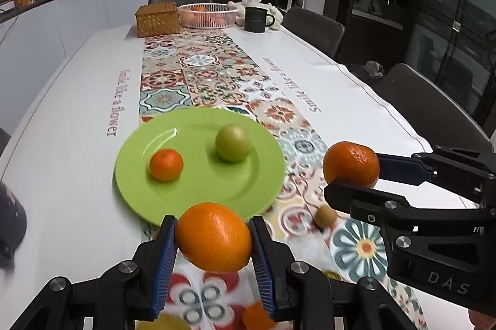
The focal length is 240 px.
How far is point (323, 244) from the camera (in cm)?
24.2
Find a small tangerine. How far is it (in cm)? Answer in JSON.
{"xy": [166, 164], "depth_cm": 27.9}
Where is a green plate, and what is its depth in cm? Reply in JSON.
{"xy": [247, 186], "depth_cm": 29.0}
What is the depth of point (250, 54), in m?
0.633
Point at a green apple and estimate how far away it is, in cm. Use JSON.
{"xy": [232, 143], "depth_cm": 30.0}
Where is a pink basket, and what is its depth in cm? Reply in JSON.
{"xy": [208, 14], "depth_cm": 78.0}
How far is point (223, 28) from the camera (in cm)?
85.1
